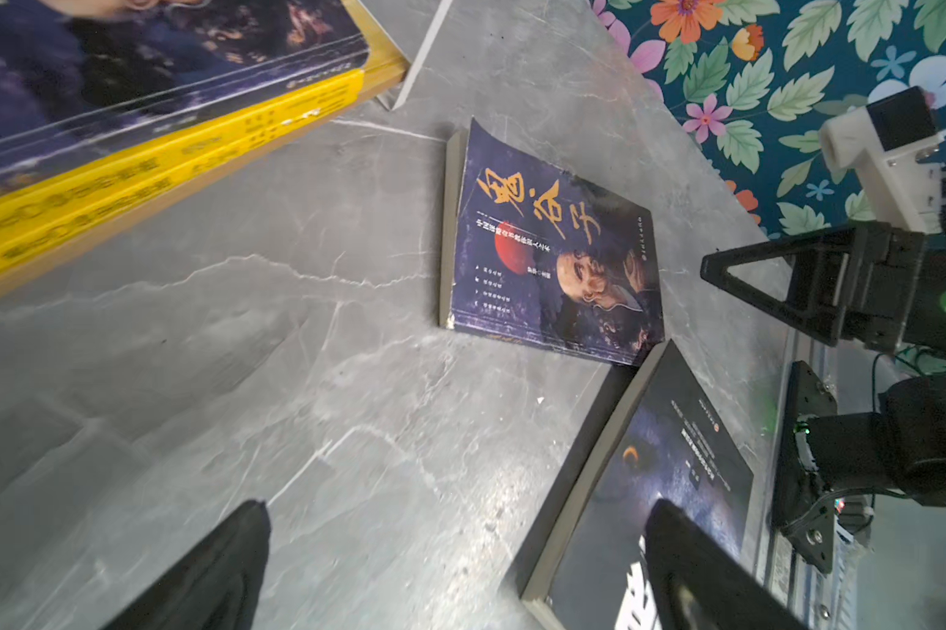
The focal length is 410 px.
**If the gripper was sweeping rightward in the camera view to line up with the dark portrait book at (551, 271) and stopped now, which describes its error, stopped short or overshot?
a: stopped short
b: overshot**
a

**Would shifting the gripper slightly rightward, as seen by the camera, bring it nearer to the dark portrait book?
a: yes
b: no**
a

